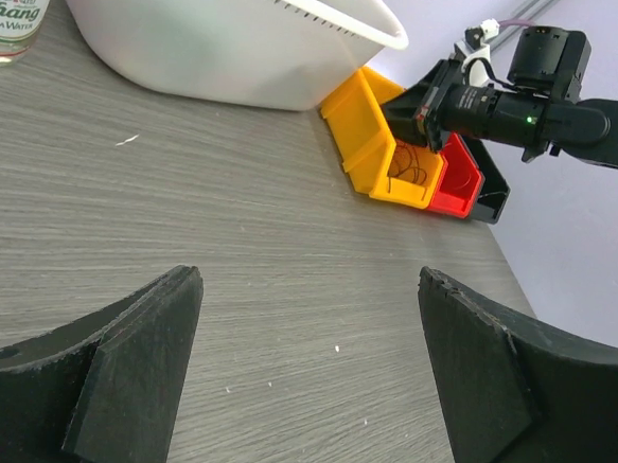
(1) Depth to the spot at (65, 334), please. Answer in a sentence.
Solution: The depth is 8.9cm.
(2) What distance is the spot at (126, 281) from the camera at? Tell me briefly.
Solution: 26.3cm or so.
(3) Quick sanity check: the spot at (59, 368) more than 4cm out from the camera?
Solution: Yes.
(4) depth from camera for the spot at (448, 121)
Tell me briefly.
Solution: 47.4cm from the camera.
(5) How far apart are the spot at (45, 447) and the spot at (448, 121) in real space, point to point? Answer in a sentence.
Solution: The distance is about 48.4cm.
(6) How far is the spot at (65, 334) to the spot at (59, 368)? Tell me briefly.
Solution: Just about 2.3cm.
